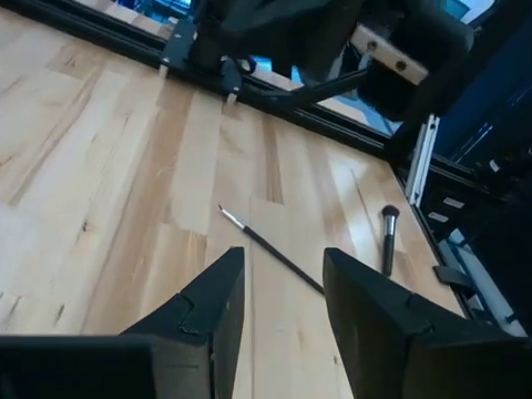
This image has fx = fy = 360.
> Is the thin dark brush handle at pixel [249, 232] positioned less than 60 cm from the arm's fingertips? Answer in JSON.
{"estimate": true}
